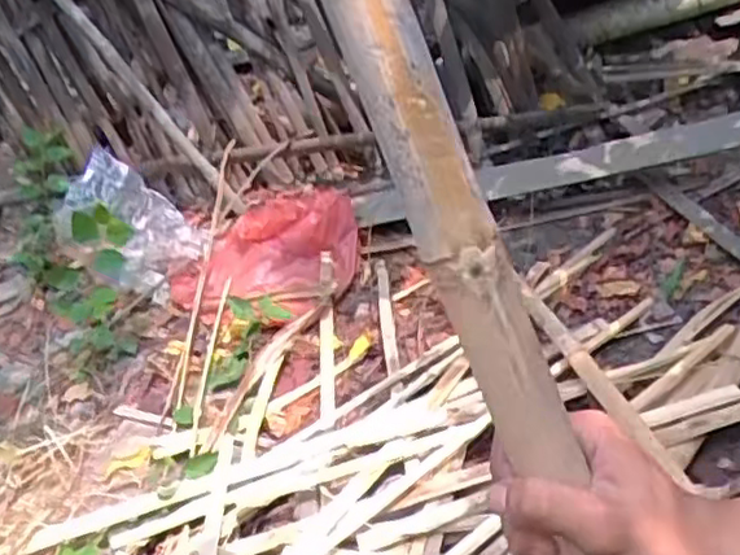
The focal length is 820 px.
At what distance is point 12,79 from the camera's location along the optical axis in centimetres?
170.5

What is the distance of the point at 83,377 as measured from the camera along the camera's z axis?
1.456 meters

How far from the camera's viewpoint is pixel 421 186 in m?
0.353

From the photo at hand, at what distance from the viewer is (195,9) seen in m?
1.592

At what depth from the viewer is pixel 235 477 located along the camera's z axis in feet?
3.704

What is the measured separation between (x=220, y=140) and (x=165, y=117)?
124 mm

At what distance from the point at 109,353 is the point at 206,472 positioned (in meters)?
0.458

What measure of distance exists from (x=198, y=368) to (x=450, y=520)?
1.957ft

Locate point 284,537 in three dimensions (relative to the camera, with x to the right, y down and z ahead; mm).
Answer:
(-108, 329, 1044)

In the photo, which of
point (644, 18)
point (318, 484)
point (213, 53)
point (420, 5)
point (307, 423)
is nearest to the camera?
point (318, 484)

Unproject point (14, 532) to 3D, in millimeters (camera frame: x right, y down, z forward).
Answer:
(-480, 345, 1134)

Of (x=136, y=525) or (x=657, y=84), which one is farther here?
(x=657, y=84)

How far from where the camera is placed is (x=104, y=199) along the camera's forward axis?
1.583 m

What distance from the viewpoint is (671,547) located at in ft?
1.221

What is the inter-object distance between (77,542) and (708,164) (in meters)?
1.210

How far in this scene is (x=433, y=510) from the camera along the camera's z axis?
99.9cm

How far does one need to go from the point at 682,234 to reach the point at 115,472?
3.191ft

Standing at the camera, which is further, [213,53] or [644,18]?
[644,18]

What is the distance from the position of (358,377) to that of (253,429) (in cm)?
18.4

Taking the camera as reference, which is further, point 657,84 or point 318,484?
point 657,84

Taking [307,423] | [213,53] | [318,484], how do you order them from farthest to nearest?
[213,53] → [307,423] → [318,484]

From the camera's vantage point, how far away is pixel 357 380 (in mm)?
1314

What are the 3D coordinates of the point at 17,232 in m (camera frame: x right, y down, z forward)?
(-0.782, -0.099, 1.863)
